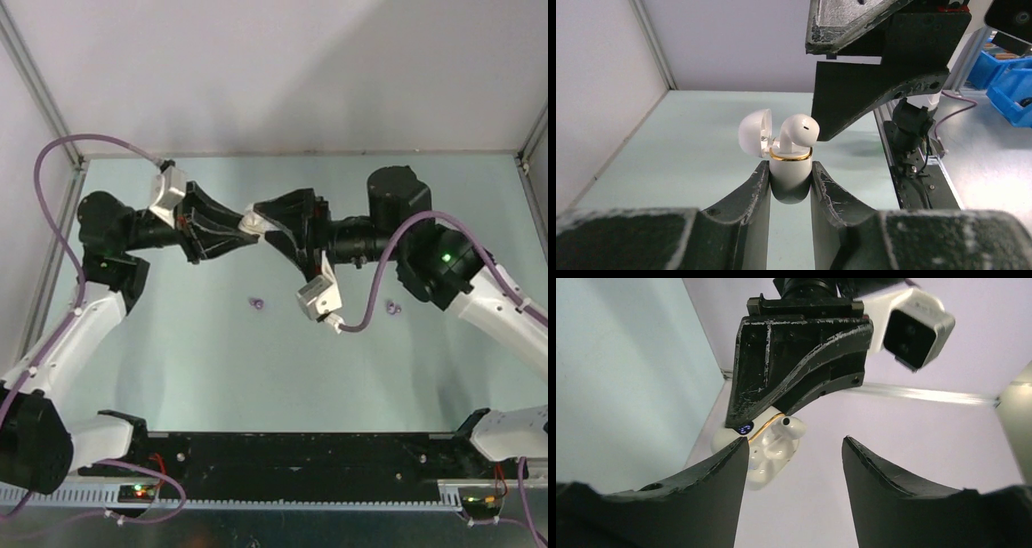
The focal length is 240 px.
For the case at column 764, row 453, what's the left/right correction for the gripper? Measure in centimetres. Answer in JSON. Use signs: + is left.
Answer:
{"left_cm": 2}
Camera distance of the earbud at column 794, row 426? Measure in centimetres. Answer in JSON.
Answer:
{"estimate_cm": 16}
